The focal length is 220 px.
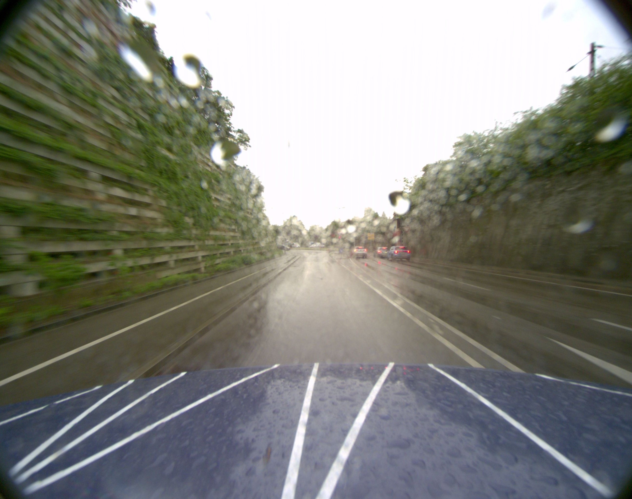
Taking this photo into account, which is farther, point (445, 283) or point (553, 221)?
point (553, 221)

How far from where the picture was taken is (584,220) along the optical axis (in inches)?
351

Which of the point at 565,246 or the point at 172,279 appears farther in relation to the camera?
the point at 565,246

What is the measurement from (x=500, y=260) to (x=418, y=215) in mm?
15504

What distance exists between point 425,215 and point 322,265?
15465mm

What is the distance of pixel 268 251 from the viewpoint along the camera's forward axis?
81.3 feet

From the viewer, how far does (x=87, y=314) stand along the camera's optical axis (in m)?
4.99

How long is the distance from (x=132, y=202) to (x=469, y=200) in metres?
20.9

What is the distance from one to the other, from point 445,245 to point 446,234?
109cm

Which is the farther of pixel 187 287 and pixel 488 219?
pixel 488 219

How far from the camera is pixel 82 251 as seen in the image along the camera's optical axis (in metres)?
5.92

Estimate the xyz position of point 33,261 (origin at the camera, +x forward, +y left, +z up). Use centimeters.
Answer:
(441, 565, -18)

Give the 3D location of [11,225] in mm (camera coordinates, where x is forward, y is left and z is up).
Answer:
(4644, 6392, 551)

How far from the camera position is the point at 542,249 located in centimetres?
1042

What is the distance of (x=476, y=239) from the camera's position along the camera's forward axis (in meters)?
15.6

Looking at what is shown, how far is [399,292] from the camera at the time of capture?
787cm

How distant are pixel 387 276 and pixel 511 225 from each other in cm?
790

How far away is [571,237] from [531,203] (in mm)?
3028

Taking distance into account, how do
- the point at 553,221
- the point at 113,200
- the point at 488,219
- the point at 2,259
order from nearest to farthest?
the point at 2,259 < the point at 113,200 < the point at 553,221 < the point at 488,219

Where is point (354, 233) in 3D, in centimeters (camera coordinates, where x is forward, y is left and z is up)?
(5909, -998, 495)

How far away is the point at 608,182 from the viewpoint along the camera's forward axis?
8.34 metres

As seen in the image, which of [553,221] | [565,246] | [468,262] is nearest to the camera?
[565,246]

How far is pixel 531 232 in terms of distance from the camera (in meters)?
11.2
